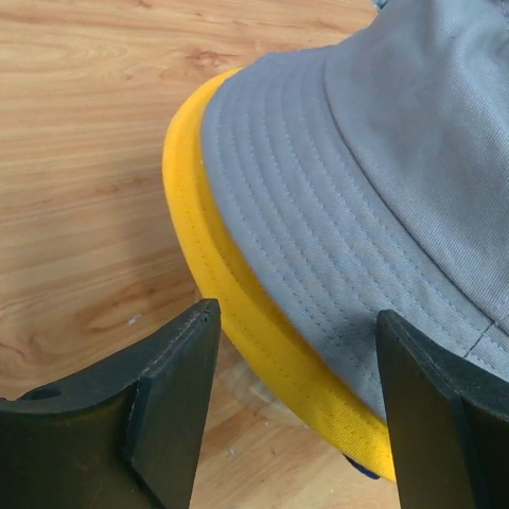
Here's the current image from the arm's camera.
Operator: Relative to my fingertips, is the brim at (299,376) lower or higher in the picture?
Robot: In the picture, the brim at (299,376) appears lower than the fingertips.
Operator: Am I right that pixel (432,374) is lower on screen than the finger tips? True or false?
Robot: True.
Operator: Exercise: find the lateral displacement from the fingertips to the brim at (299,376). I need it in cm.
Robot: Looks like 0.1 centimetres to the right.
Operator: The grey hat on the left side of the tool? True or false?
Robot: false
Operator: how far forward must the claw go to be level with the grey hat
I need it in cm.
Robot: Around 2.9 centimetres to go.
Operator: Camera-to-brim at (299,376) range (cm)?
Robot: It's roughly 15.2 centimetres from the lens.
